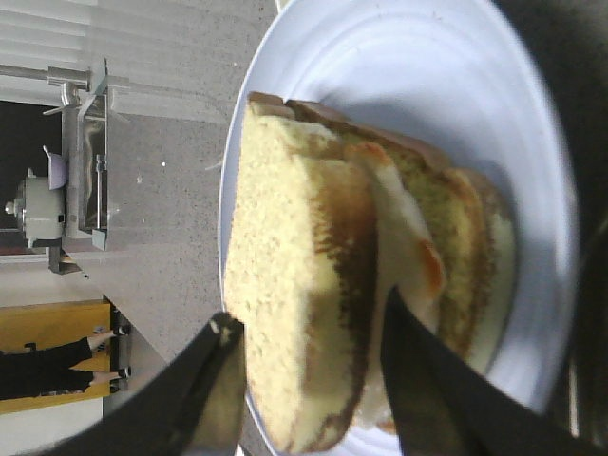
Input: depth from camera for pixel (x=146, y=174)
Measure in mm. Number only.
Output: 607
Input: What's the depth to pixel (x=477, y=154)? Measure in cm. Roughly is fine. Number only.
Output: 16
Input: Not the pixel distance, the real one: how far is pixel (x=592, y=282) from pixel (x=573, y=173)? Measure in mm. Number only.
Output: 32
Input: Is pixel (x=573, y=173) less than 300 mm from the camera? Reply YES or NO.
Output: YES
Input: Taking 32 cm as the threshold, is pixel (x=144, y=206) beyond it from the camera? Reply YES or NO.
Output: YES
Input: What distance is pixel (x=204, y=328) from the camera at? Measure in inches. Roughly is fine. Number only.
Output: 4
